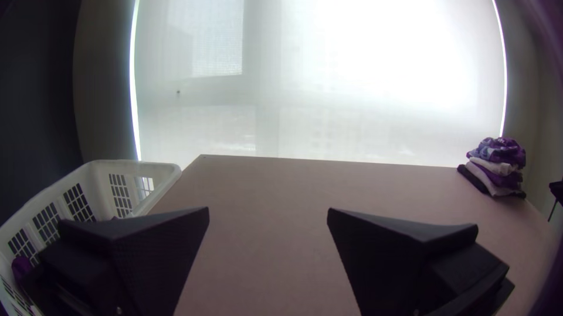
The picture puts point (302, 183) at a depth of 16.0 in.
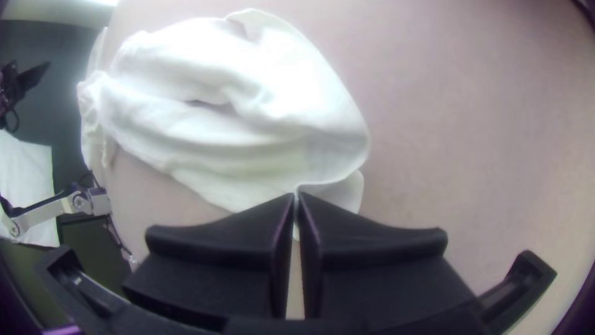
The picture puts point (260, 75) at a depth of 3.9 in.
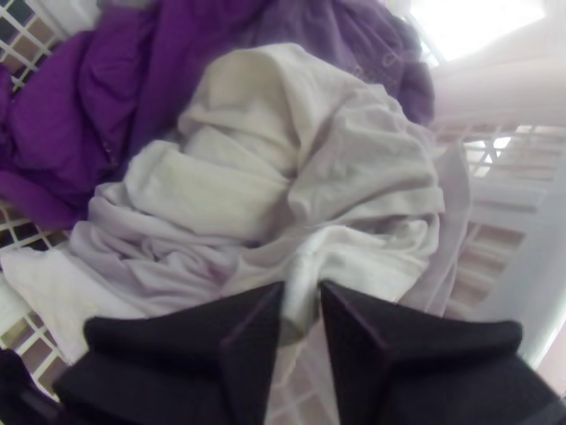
The picture puts point (174, 206) at a depth of 7.4 in.
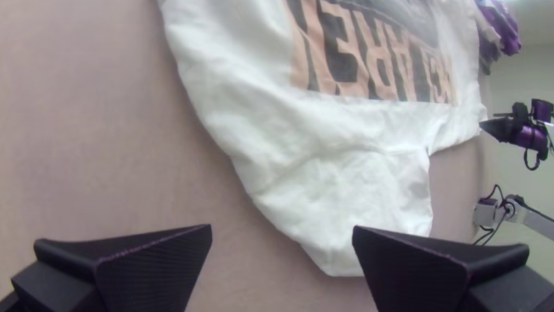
The picture puts point (299, 139) at a depth of 6.5 in.
